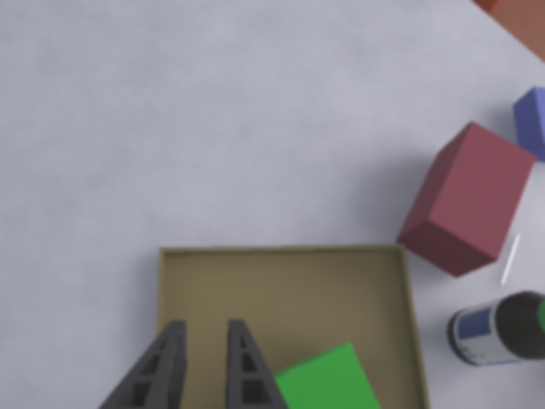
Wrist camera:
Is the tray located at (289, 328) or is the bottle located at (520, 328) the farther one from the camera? tray
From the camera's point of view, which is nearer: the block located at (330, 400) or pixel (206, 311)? block located at (330, 400)
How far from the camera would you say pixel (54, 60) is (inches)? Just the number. 20.4
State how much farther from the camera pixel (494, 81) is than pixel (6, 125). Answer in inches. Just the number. 3.8
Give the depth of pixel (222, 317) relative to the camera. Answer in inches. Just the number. 18.4
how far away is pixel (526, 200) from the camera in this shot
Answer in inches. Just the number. 21.5
